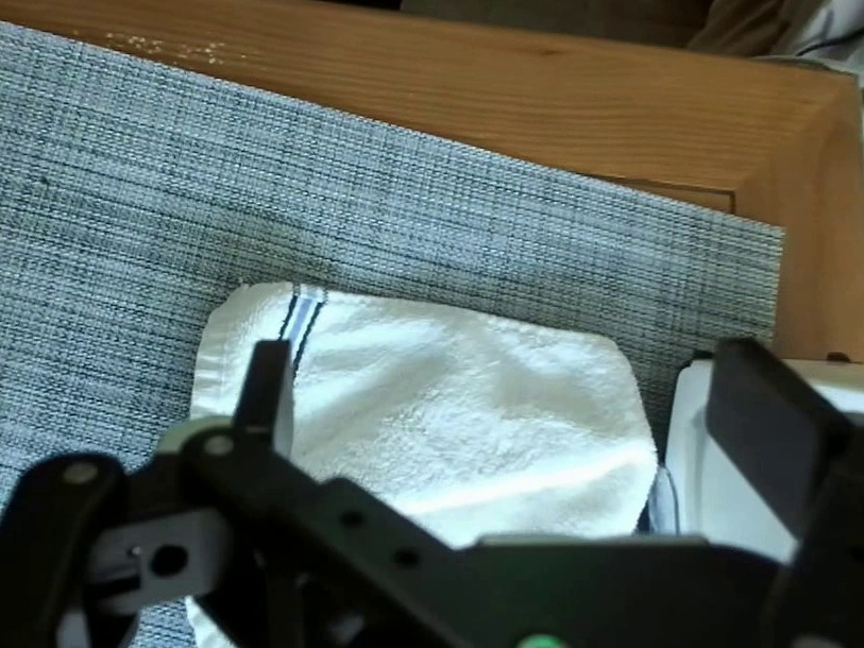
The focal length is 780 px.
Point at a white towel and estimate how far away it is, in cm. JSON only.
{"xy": [468, 410], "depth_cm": 35.5}
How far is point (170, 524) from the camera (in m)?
0.111
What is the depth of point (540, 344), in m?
0.375
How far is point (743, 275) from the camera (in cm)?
41.0
